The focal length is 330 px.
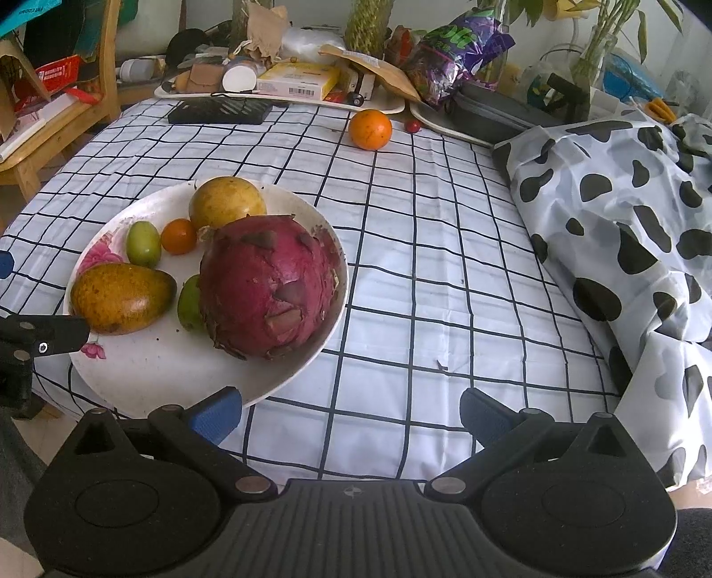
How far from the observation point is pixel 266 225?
0.159 m

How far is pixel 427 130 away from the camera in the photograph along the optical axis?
1.433 ft

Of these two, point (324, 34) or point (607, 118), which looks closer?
point (607, 118)

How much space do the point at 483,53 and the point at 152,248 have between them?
54.4 cm

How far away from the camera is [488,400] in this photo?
10.8 cm

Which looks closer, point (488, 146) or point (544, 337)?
point (544, 337)

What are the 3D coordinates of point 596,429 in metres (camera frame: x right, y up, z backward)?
(0.064, -0.032, -0.067)

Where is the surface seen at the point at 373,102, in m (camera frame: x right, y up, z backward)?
(0.033, 0.333, -0.462)

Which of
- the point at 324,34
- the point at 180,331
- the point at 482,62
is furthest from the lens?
the point at 324,34

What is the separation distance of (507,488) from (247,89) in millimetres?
553

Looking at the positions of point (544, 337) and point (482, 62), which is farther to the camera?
point (482, 62)

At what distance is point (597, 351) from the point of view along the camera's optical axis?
0.832 ft

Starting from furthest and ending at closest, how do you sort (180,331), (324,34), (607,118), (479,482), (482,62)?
(324,34) → (482,62) → (607,118) → (180,331) → (479,482)

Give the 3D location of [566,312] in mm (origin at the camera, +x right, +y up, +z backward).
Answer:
(206, -3, -275)

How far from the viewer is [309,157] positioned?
346 mm

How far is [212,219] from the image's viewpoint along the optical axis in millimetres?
207

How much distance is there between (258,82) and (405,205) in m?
0.335

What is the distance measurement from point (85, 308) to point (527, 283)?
358 mm

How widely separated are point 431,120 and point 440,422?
0.438 metres

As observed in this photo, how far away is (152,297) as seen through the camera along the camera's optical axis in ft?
0.605

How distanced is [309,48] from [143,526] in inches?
25.15

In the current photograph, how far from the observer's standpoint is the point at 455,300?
10.13 inches

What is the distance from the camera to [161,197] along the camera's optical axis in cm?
23.7
